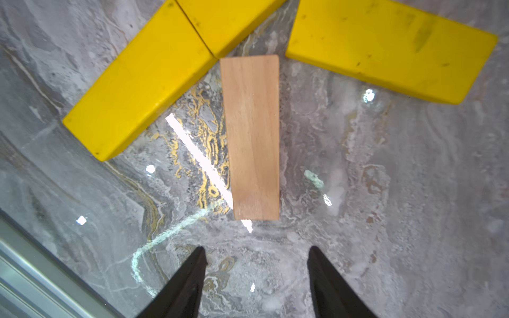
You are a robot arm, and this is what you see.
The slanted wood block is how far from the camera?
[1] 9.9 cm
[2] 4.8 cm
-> [1] 9.9 cm
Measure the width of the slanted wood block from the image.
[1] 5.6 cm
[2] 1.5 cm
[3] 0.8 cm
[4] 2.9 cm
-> [4] 2.9 cm
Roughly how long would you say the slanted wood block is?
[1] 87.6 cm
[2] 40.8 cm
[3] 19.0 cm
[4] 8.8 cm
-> [4] 8.8 cm
